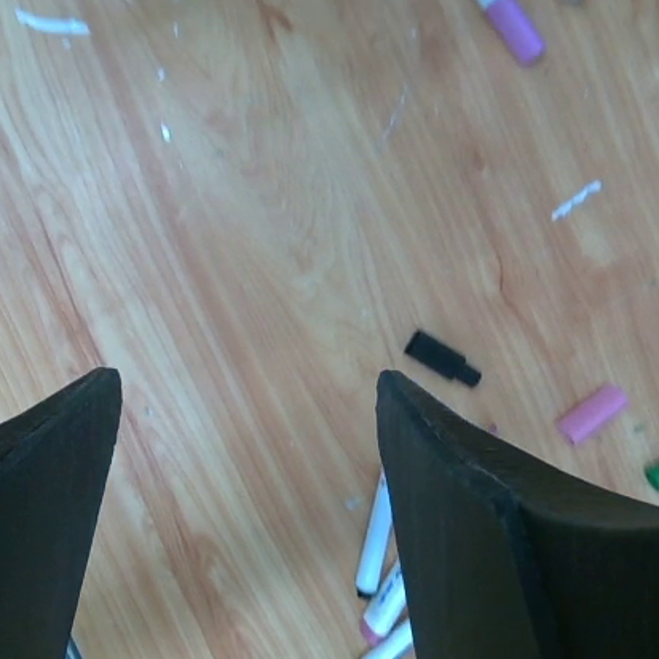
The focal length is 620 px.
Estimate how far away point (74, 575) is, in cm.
11.7
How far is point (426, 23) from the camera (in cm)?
27.6
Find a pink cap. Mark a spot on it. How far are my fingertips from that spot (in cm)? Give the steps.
Where the fingertips would meet: at (246, 389), depth ≈ 14.9 cm
Pink cap: at (509, 19), depth ≈ 26.5 cm
Forward = object depth − fingertip depth = 26.5 − 14.9 = 11.6 cm
Right of the fingertips ≈ 10.8 cm
Down from the fingertips ≈ -14.3 cm
Distance = √(forward² + right² + down²) = √(11.6² + 10.8² + (-14.3)²) = 21.3 cm
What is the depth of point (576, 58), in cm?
27.5
